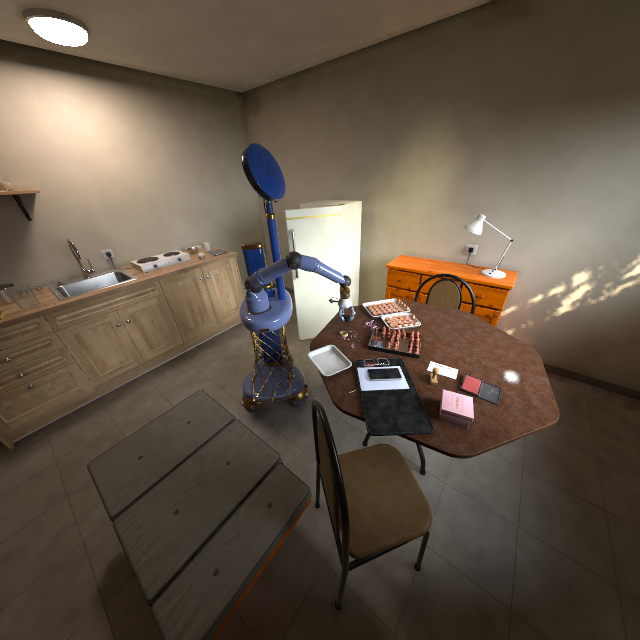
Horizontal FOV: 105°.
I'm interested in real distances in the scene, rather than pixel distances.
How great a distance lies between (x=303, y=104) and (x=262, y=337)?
2.453 meters

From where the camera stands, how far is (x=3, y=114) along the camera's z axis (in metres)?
1.723

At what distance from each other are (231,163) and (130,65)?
1.116 m

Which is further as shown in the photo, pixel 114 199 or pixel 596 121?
pixel 114 199

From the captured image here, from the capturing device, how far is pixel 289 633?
1019mm

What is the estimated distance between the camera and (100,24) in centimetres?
154.3

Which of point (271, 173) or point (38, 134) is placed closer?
point (271, 173)

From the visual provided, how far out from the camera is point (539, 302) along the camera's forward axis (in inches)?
80.09

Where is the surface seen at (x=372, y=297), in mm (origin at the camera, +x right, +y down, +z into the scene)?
(649, -278, 3034)

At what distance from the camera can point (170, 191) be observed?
263.8cm

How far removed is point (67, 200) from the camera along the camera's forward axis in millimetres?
2074

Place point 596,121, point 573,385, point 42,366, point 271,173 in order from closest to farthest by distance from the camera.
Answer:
point 271,173, point 596,121, point 42,366, point 573,385

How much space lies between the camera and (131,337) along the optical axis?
87.28 inches

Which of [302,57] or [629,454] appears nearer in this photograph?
[629,454]

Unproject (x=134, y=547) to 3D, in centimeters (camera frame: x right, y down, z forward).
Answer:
(-70.1, 86.0, 92.8)

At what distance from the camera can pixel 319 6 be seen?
1491mm

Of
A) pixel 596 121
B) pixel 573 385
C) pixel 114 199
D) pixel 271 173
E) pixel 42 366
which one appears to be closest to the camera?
pixel 271 173

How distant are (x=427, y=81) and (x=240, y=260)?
9.074ft

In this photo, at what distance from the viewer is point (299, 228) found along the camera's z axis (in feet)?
7.020

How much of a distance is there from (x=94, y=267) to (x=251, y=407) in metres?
2.051

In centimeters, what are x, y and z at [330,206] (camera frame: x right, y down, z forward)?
(9.1, -98.4, 212.8)

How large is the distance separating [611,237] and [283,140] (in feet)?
10.096

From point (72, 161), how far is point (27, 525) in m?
2.590
